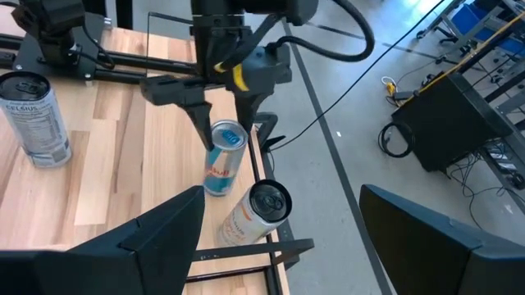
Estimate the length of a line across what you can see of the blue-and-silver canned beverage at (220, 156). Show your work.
Real size ≈ 4.8 cm
Opposite edges: (207, 154), (241, 161)
Apparent size = √((241 - 207)² + (161 - 154)²) = 35 px
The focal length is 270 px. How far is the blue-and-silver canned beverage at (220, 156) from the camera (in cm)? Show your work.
Distance = focal length × real size / apparent size = 270 × 4.8 / 35 = 37.0 cm
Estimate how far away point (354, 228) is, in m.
1.62
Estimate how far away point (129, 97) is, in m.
0.56
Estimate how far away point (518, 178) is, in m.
2.15
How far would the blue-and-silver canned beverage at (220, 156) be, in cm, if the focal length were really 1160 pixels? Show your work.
Distance = focal length × real size / apparent size = 1160 × 4.8 / 35 = 159.1 cm
